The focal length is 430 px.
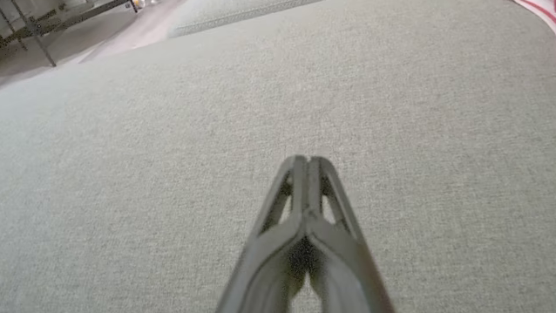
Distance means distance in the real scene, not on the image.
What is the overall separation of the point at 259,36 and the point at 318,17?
0.066 metres

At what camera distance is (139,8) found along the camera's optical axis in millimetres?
2685

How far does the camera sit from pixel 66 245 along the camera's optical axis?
0.291m

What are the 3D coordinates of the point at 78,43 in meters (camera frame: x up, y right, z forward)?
(0.625, -1.092, 2.391)

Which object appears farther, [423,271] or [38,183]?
[38,183]

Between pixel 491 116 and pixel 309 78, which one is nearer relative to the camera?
pixel 491 116

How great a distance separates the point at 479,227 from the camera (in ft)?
0.676

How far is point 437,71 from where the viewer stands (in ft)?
0.968

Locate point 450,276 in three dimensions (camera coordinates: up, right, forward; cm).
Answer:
(-5.6, 8.0, 19.7)

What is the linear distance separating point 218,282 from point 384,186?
104 mm

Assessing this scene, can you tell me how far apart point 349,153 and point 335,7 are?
0.835 feet

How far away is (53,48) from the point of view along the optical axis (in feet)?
8.043

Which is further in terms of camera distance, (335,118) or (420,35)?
(420,35)

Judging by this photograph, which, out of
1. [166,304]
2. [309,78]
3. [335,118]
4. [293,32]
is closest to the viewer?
[166,304]

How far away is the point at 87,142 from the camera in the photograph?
0.379 m

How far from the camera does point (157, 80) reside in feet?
1.447

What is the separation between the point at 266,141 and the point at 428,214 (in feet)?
0.401

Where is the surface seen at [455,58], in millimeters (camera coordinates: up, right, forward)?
(70, 128, 300)

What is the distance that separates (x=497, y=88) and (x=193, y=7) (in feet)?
2.284

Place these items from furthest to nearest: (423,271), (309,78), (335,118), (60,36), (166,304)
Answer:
(60,36) > (309,78) > (335,118) > (166,304) > (423,271)

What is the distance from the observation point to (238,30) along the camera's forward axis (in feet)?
1.661

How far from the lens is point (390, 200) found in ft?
0.760

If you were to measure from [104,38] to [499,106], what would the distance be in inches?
95.14
